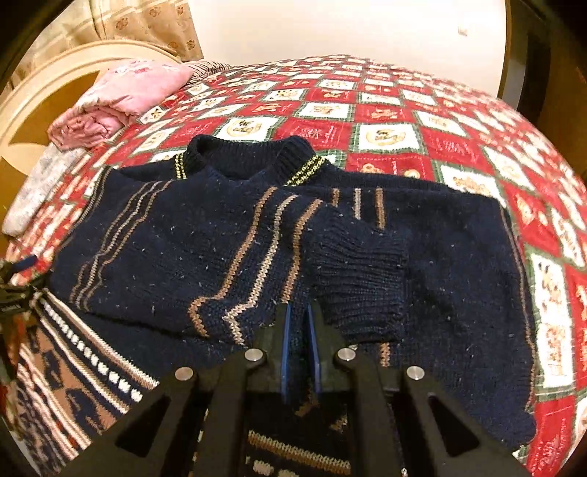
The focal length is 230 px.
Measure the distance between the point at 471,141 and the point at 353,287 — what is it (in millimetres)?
320

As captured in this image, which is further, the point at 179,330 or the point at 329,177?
the point at 329,177

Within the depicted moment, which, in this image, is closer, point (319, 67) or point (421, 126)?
point (421, 126)

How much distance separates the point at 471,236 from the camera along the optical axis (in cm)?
12.0

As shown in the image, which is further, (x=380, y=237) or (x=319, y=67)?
(x=319, y=67)

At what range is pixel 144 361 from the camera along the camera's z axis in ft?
0.369

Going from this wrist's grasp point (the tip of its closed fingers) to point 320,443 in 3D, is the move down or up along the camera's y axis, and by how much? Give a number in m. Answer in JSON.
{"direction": "down", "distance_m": 0.059}

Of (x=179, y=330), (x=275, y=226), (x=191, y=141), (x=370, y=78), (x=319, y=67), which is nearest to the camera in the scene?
(x=179, y=330)

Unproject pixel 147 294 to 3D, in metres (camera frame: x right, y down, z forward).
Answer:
(-0.098, 0.028, 0.125)

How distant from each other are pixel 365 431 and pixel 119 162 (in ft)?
1.650

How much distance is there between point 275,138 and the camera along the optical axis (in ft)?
0.872

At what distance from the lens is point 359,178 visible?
0.178 meters

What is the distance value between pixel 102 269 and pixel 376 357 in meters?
0.215

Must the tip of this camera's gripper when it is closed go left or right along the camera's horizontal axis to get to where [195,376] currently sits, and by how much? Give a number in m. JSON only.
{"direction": "left", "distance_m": 0.034}

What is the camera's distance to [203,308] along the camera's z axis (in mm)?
117

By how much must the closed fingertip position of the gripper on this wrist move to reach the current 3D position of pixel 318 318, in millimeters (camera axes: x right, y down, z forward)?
(10, -6, -28)

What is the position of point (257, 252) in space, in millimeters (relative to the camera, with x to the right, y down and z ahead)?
(-24, 1, 143)

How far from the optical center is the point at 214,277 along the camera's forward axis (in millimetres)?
134

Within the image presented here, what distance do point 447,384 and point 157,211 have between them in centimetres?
24.2

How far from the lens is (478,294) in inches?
3.94

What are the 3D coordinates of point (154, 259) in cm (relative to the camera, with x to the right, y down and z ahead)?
(-10.4, 0.5, 14.3)

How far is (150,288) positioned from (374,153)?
0.253 metres

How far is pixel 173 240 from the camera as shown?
15.5 centimetres

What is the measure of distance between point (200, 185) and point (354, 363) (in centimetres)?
18.1

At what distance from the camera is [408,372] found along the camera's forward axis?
62mm

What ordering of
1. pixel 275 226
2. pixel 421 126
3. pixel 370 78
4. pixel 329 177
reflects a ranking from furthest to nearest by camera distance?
1. pixel 370 78
2. pixel 421 126
3. pixel 329 177
4. pixel 275 226

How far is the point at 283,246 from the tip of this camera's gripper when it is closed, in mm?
44
